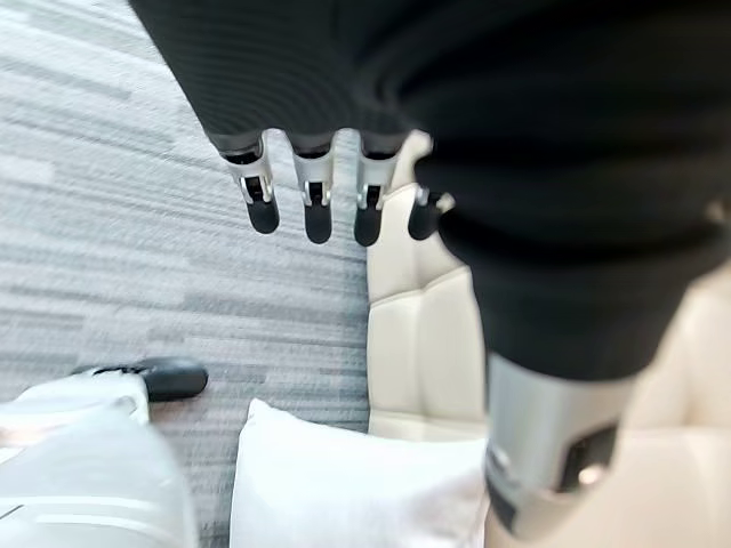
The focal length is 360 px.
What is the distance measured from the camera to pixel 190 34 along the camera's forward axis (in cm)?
6.4

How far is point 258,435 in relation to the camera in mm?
537

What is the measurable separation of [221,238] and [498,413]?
0.609 meters

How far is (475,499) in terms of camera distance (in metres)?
0.308

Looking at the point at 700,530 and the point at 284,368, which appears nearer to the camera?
the point at 700,530

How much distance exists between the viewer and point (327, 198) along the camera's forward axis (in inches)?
6.79

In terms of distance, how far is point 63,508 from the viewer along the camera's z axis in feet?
0.482

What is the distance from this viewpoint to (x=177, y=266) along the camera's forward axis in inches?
22.56

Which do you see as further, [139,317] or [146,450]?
[139,317]

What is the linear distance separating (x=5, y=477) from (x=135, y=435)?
0.244 feet

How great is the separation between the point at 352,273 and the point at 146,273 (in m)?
0.331

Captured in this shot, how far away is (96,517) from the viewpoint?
0.488 ft

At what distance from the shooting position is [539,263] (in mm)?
60

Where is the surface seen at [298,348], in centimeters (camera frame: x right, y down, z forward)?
(-12.8, 9.4, 61.3)

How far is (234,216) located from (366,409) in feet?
1.344

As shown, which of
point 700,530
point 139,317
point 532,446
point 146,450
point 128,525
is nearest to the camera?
point 532,446

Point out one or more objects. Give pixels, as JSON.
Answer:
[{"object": "white cushion", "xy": [353, 485]}]

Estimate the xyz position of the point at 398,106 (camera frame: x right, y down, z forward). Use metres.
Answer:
(0.005, -0.035, 0.066)
